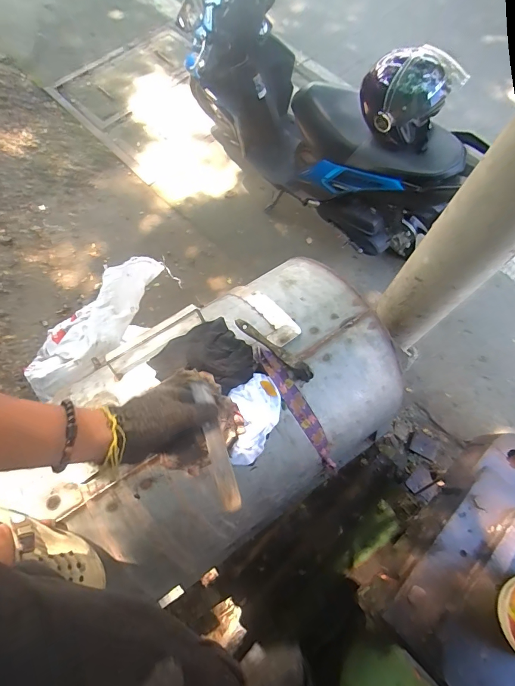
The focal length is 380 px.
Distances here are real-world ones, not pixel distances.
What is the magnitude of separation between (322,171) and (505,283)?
1.265 metres

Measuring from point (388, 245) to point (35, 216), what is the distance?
1974 mm

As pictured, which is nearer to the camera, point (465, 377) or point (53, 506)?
point (53, 506)

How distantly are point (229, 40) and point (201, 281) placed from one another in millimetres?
1203

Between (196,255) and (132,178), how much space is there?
646 mm

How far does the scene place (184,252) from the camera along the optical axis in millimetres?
2339

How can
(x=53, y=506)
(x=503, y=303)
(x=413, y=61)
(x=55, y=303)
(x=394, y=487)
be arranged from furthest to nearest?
(x=503, y=303), (x=55, y=303), (x=394, y=487), (x=413, y=61), (x=53, y=506)

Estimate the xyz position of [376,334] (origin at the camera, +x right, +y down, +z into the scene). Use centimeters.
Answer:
(25.4, -1.7, 80.3)

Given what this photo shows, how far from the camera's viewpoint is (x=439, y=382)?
2168 mm

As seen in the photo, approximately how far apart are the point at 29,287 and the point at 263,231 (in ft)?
4.393

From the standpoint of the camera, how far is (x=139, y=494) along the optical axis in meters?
0.638

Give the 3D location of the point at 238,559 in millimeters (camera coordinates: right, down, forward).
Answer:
(-80, 899, 1561)

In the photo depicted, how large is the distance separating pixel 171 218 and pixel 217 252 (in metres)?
0.398

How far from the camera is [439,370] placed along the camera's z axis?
219.1cm

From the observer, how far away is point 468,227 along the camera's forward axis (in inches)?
29.36

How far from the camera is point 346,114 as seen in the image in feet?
5.272

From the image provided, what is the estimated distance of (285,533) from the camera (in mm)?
1560

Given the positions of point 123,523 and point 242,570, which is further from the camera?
point 242,570

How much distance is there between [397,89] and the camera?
1322mm

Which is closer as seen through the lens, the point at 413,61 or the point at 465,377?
the point at 413,61

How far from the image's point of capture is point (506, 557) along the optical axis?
771 millimetres

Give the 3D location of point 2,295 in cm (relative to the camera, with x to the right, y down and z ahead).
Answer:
(-131.6, -24.7, 193.7)

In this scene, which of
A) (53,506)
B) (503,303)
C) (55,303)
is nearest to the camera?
(53,506)
